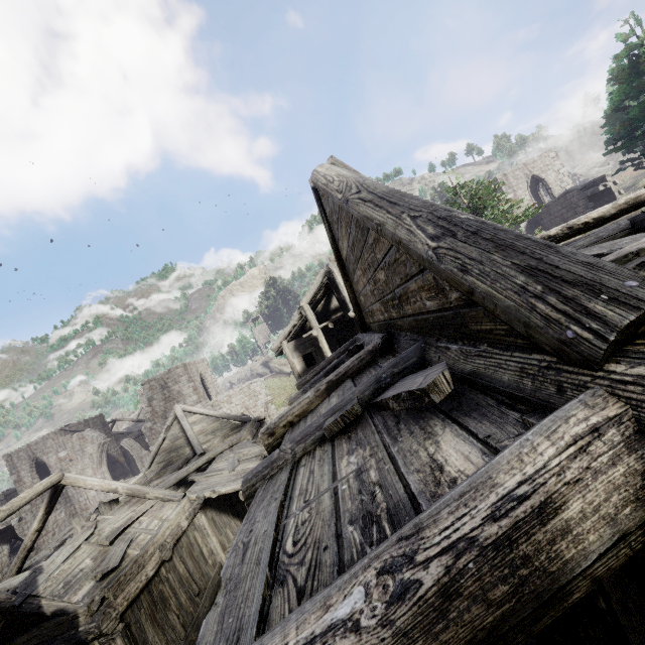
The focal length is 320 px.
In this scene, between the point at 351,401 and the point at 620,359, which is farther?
the point at 351,401

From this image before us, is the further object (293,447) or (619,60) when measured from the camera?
(619,60)

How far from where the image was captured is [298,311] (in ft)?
61.4

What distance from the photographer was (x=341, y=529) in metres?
1.67

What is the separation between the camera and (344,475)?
2203mm

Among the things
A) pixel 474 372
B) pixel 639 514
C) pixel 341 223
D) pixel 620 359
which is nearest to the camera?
pixel 639 514

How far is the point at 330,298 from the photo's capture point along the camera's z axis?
2536cm

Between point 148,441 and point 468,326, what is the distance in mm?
34686

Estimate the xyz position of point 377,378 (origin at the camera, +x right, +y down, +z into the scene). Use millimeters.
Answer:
(565, 575, 3316)

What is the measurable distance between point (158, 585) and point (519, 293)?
1350 cm

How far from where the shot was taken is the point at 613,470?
3.16 ft

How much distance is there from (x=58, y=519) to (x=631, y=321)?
40.0m

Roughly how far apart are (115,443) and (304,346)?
28966 mm

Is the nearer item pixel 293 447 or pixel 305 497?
pixel 305 497

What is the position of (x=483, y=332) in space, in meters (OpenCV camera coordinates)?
(1.01, 0.06, 2.02)

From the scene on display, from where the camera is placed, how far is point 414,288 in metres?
2.97

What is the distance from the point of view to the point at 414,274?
2.77m

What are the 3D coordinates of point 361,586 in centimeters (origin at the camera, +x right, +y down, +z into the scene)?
(13, 88, 107)

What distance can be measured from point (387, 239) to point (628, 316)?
1.97m

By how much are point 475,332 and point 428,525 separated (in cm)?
138

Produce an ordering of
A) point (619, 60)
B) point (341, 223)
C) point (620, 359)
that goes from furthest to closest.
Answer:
point (619, 60), point (341, 223), point (620, 359)

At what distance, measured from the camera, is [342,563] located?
56.6 inches

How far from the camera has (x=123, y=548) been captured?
10.2 meters
